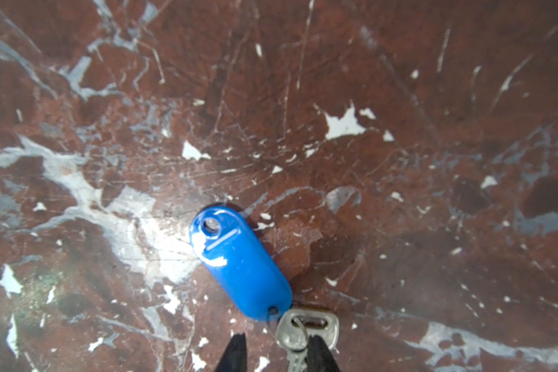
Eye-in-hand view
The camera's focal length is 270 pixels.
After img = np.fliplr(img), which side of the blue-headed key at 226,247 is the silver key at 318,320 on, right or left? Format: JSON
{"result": "left"}
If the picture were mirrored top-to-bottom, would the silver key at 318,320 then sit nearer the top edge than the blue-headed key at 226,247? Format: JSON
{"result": "yes"}
